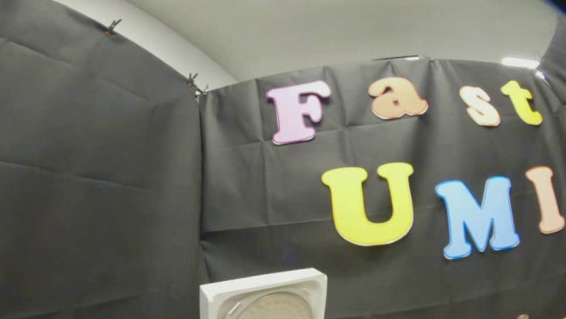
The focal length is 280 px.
Question: Say how much deeper the spot at (198, 121) sits than the spot at (475, 163).
a) 53.7 cm
b) 90.9 cm
Answer: a

Question: Give me the range from the camera to the spot at (43, 176).
a) 115.2 cm
b) 25.1 cm
c) 53.8 cm
d) 11.7 cm
Answer: c

Question: I need to know which of the spot at (436, 132) and the spot at (88, 209) is farther from the camera.
a) the spot at (436, 132)
b) the spot at (88, 209)
Answer: a

Question: Please estimate how far the spot at (43, 176) lies from the spot at (88, 209).
a) 18.9 cm
b) 29.4 cm
c) 12.2 cm
Answer: a

Question: Out of the spot at (226, 86) and the spot at (426, 142), which is closer in?
a) the spot at (226, 86)
b) the spot at (426, 142)
Answer: b

